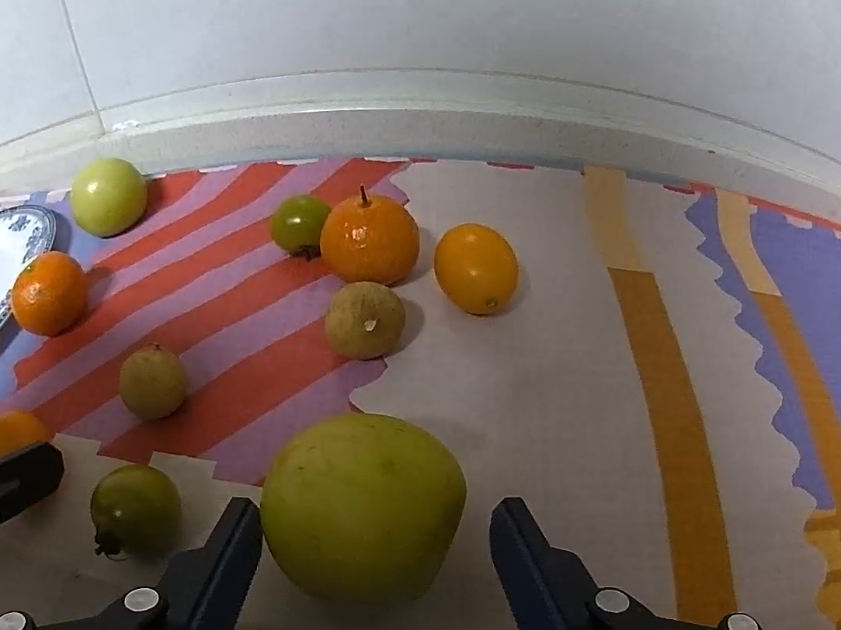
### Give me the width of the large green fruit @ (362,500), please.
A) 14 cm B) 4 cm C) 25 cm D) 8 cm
B) 4 cm

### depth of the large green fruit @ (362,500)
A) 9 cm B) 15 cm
A) 9 cm

